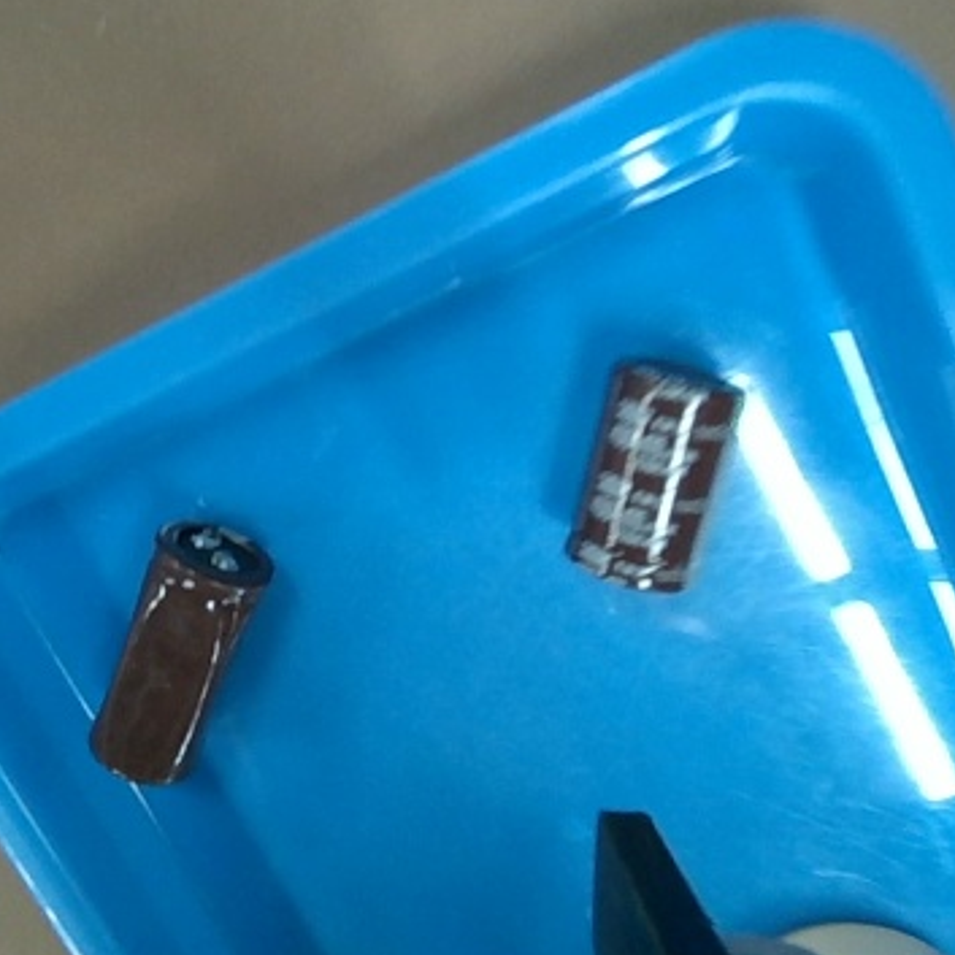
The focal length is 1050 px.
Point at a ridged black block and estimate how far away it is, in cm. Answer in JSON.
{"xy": [653, 474], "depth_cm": 21.9}
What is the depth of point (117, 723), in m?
0.254
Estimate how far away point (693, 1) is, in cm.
22.0
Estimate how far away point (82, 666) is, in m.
0.283
